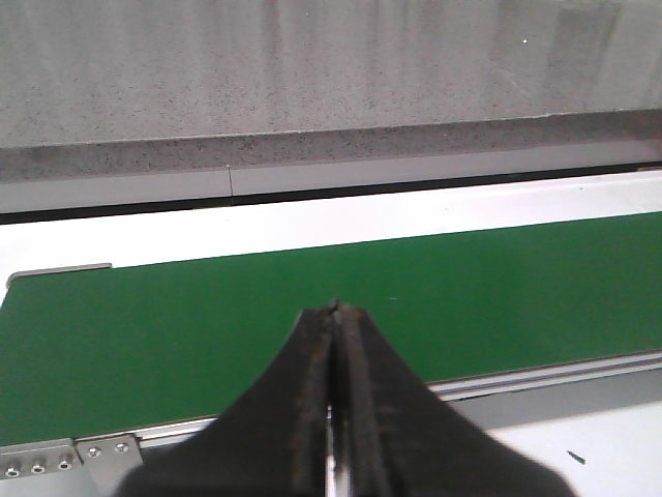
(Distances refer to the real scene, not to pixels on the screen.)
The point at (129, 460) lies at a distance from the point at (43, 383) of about 3 in.
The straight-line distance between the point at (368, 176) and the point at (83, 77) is 15 in.
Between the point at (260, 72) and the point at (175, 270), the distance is 14 in.
